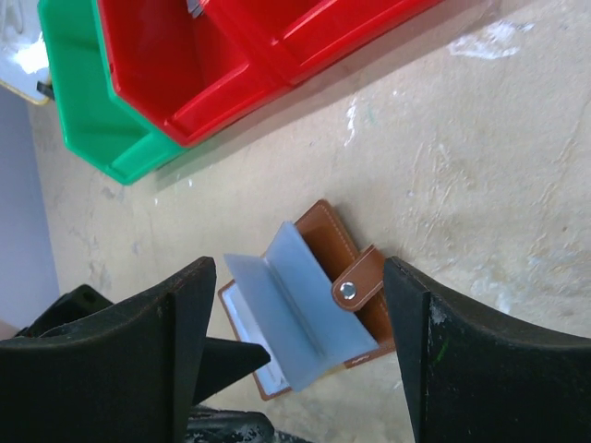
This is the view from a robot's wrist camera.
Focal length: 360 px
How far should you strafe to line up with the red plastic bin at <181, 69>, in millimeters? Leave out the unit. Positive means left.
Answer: 97
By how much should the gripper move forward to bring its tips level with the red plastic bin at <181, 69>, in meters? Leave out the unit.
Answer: 0.204
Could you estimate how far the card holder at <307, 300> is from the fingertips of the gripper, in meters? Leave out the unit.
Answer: 0.103
